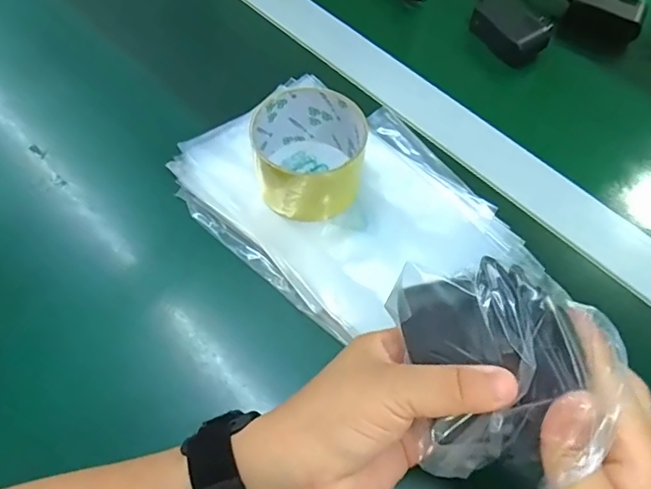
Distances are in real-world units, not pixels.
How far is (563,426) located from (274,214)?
0.25 metres

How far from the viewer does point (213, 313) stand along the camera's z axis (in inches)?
30.88

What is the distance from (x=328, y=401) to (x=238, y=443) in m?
0.04

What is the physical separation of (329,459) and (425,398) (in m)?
0.05

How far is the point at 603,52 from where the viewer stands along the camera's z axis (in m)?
0.56

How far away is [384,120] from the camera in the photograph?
440 millimetres

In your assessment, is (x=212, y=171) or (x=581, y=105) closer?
(x=212, y=171)

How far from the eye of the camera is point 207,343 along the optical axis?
31.32 inches

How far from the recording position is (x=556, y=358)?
0.21 m

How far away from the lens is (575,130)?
647 millimetres

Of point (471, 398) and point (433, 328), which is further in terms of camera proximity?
point (433, 328)

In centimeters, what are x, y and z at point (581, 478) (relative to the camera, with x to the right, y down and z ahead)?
(9.5, 8.6, 19.1)

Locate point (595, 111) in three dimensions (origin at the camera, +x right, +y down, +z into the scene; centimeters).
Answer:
(32.3, -15.9, 61.7)

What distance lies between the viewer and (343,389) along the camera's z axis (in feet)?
0.75

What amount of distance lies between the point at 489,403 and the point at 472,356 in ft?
0.08

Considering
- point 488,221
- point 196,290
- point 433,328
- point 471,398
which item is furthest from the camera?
point 196,290

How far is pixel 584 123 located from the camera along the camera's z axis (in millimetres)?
635

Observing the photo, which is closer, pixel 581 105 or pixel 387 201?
pixel 387 201

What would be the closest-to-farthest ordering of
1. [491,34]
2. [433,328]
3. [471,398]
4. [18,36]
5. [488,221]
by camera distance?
[471,398], [433,328], [488,221], [491,34], [18,36]

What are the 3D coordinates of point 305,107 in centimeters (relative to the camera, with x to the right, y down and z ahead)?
(-1.5, -10.4, 39.3)

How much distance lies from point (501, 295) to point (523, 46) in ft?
1.15

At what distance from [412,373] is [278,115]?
23.5cm

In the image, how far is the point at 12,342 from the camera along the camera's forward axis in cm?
53.4
